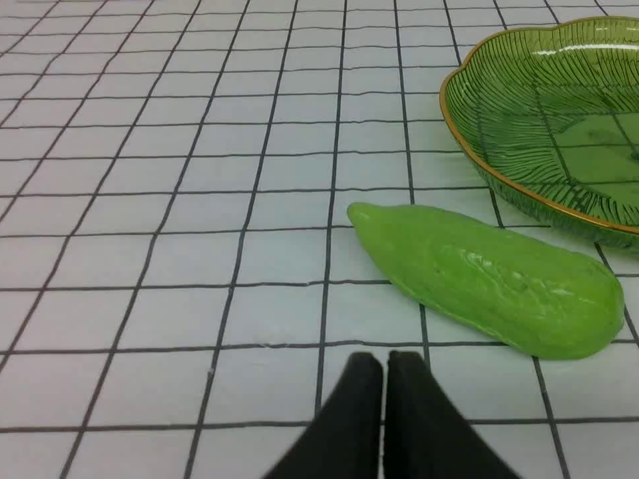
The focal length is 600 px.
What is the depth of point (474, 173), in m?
0.37
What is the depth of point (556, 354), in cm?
25.2
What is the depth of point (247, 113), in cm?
42.7
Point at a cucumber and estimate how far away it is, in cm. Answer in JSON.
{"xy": [490, 282], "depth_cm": 24.9}
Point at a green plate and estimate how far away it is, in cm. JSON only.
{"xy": [476, 120], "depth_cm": 39.1}
